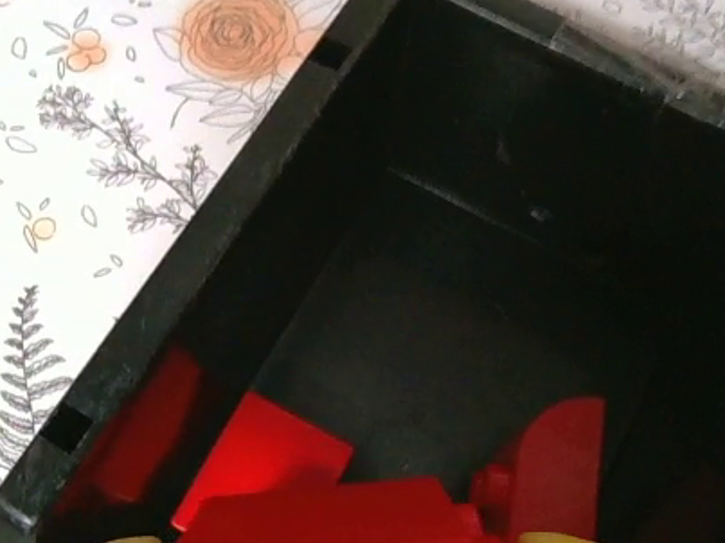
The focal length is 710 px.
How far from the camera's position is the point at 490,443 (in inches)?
7.59

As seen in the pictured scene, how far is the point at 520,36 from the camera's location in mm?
164

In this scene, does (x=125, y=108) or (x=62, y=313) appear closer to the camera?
(x=62, y=313)

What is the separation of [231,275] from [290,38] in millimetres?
128

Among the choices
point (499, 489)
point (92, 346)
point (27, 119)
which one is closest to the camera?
point (499, 489)

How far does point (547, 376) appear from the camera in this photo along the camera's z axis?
0.657 ft

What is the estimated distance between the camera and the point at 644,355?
20.3 centimetres

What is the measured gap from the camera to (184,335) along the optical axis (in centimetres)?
13.8

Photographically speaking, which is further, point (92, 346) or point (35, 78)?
point (35, 78)

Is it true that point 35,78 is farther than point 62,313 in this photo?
Yes

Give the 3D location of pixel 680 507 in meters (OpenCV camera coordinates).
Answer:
(0.065, 0.048, 0.144)

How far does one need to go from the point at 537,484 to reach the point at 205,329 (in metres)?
0.083

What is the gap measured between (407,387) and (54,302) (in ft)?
0.352

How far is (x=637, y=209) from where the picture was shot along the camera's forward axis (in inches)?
7.34

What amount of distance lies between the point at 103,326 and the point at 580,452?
0.445 ft

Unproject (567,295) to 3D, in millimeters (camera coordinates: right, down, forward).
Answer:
(60, 7, 209)

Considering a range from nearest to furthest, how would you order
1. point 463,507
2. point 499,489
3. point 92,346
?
point 463,507 → point 499,489 → point 92,346

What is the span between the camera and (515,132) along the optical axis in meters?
0.189

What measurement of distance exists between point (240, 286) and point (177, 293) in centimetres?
2.2

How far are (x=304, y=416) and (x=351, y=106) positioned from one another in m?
0.084

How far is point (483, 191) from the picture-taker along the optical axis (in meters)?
0.214

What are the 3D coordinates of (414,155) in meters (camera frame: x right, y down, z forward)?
(0.016, -0.035, 0.215)

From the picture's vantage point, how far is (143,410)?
0.135 m
